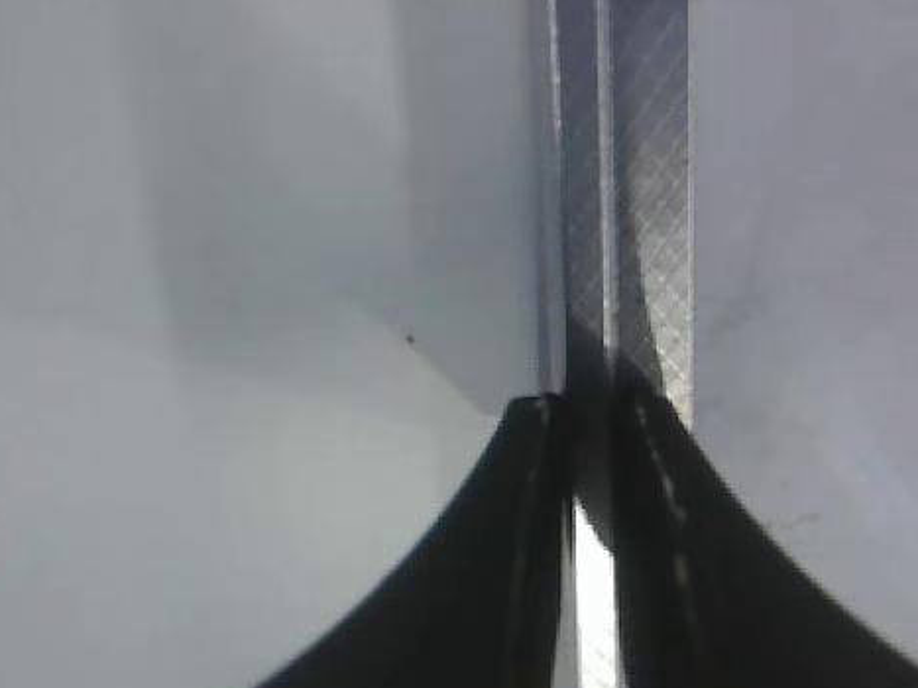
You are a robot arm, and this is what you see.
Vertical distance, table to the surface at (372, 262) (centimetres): 0
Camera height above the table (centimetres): 12
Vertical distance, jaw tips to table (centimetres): 2
